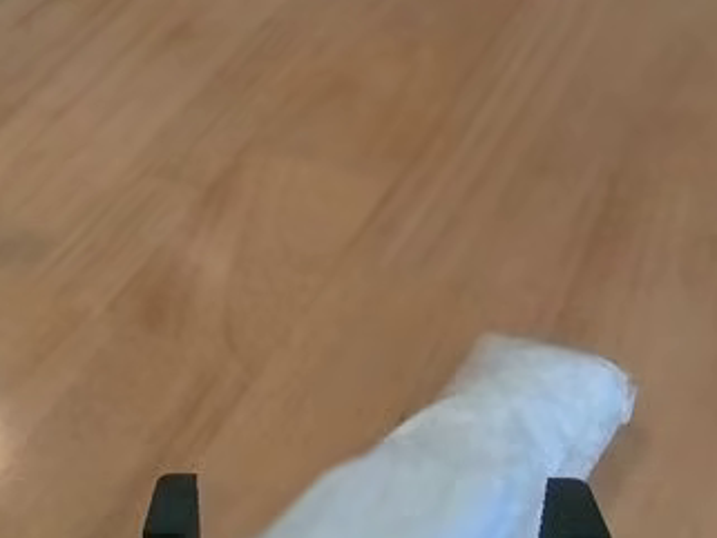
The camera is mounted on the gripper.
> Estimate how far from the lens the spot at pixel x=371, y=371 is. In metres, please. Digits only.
0.309
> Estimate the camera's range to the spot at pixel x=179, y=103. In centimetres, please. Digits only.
43.0
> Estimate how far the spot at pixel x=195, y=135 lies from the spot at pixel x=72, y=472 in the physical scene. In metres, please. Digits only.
0.177
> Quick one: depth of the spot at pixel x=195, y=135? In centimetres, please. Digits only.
41.2
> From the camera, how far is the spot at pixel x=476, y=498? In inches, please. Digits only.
8.3
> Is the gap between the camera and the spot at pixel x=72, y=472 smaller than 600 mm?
Yes.
